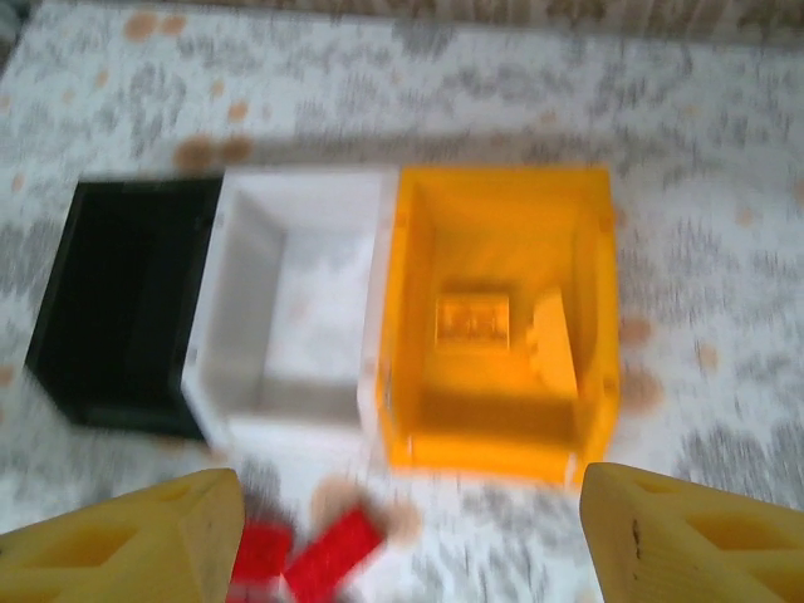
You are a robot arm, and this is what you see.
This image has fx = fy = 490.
Input: Can you tell how far the small red lego at [322, 565] is from the camera in mm?
Output: 305 millimeters
Input: 300 millimeters of clearance, enough for the orange bin at [495, 386]?
Output: yes
Input: What's your best estimate of how long the orange bin at [495, 386] is in mm?
Output: 178 millimeters
Input: How much distance lies between the small red lego at [322, 565] and the orange bin at [495, 386], point to point in mm?
Output: 158 millimeters
